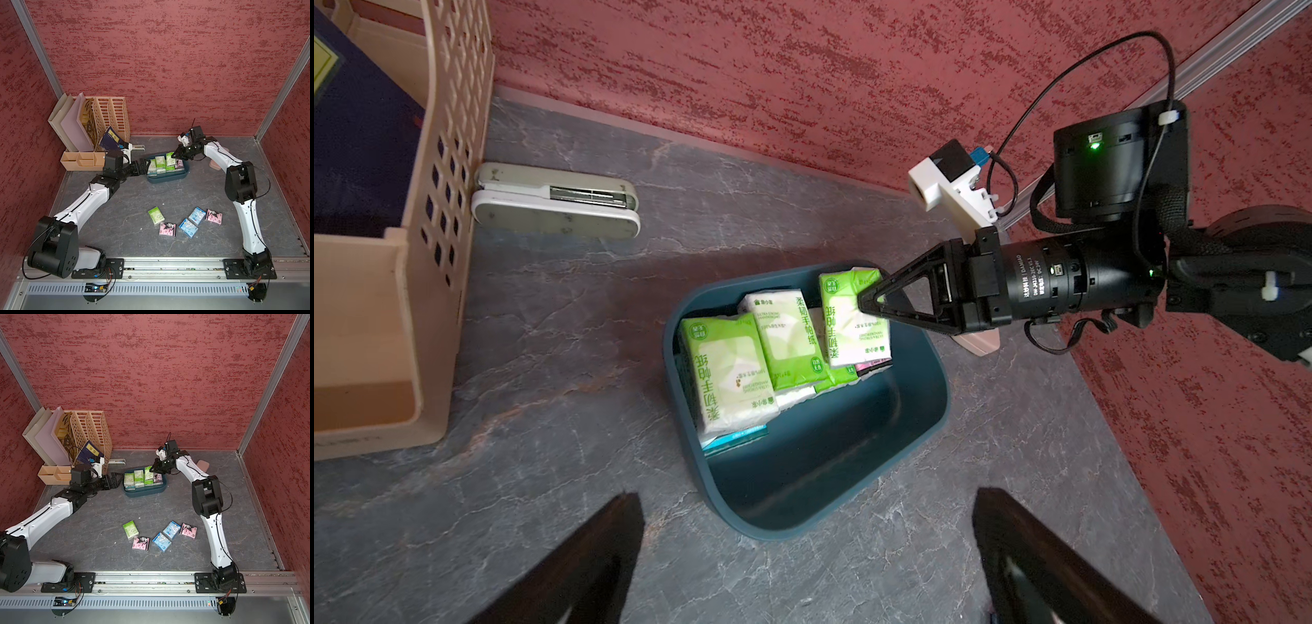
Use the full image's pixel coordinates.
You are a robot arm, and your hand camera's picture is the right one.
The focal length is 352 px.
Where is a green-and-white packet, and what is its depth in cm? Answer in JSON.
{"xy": [854, 324], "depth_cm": 30.5}
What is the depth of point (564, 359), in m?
0.24
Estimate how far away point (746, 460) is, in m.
0.27
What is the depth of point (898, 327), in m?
0.37
